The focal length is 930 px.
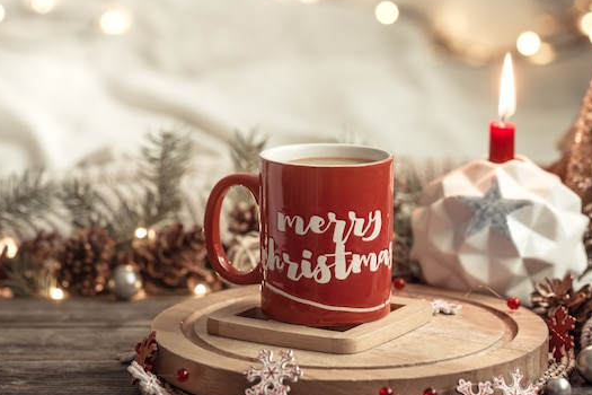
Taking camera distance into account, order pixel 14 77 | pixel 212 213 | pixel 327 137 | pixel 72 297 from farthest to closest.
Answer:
pixel 14 77 > pixel 327 137 > pixel 72 297 > pixel 212 213

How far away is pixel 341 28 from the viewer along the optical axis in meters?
2.02

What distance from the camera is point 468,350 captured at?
2.36 feet

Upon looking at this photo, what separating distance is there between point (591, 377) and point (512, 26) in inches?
54.0

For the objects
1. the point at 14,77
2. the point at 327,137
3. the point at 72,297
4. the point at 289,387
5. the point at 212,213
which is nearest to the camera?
the point at 289,387

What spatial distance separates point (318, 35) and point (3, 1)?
672 mm

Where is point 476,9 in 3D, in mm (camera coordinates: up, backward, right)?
(413, -2034, 397)

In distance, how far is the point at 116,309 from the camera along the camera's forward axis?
1.03 metres

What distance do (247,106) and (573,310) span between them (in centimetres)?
99

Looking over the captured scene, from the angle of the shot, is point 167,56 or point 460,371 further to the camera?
point 167,56

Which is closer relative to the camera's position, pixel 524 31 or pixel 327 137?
pixel 327 137

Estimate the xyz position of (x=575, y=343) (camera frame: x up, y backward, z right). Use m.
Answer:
(-0.14, -0.86, 0.26)

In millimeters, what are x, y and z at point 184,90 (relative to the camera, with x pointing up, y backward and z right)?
(203, -1760, -212)

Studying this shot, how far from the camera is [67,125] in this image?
65.5 inches

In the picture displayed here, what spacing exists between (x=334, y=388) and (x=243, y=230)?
18.1 inches

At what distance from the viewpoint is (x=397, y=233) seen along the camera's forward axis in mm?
1100

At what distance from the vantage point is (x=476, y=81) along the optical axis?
2.03 metres

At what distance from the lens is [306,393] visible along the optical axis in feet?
2.18

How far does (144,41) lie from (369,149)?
1239 millimetres

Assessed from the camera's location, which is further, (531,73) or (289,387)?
(531,73)

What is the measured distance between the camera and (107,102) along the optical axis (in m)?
1.76

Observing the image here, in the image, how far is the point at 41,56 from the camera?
1.84m

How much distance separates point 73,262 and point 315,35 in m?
1.05
